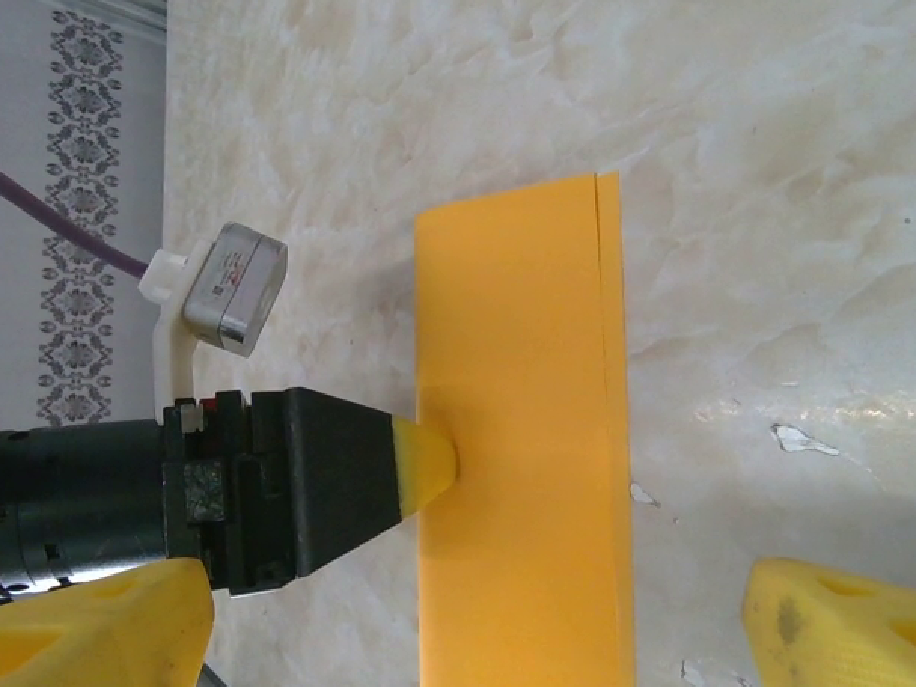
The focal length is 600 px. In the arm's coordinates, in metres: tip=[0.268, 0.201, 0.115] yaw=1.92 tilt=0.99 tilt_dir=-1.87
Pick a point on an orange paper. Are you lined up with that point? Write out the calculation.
Orange paper: at (526, 610)
Going straight down, the gripper lands at: (772, 514)
Gap right in the picture ≈ -0.091 m
Gap up in the picture ≈ -0.047 m
Picture right, in the arm's axes = (cos(yaw), sin(yaw)) = (cos(1.92), sin(1.92)) = (-0.342, 0.940)
Picture up, in the arm's axes = (-sin(yaw), cos(yaw)) = (-0.940, -0.342)
Move = gap right · picture right + gap up · picture up = -0.091 · (-0.342, 0.940) + (-0.047) · (-0.940, -0.342) = (0.075, -0.069) m
Goal = tip + move = (0.268, 0.201) + (0.075, -0.069) = (0.343, 0.132) m
Length of the move = √(0.075² + (-0.069)²) = 0.102 m
Lined up (within 0.02 m)? 0.102 ≥ 0.02, so no
